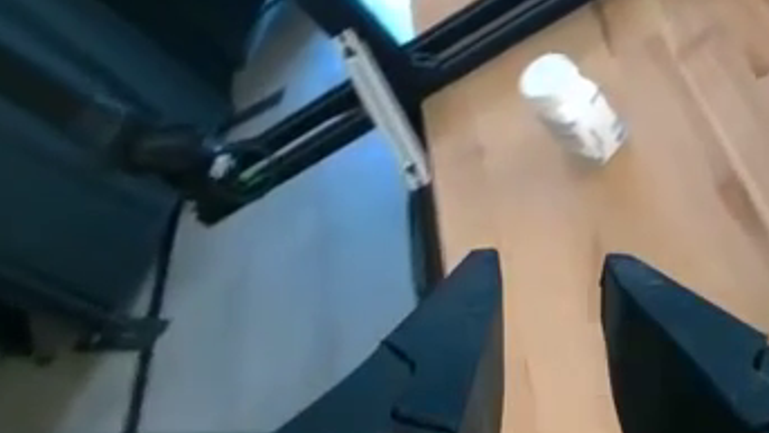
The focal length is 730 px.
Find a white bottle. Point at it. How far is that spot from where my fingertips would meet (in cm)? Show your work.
Where the fingertips would meet: at (565, 279), depth ≈ 10.9 cm
White bottle: at (572, 106), depth ≈ 50.8 cm
Ahead = object depth - fingertip depth = 50.8 - 10.9 = 39.9 cm
Right of the fingertips ≈ 4.4 cm
Down from the fingertips ≈ -5.3 cm
Distance = √(ahead² + right² + down²) = √(39.9² + 4.4² + (-5.3)²) = 40.5 cm
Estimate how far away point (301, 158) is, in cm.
76.2
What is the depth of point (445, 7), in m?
0.792
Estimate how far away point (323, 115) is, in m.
0.779
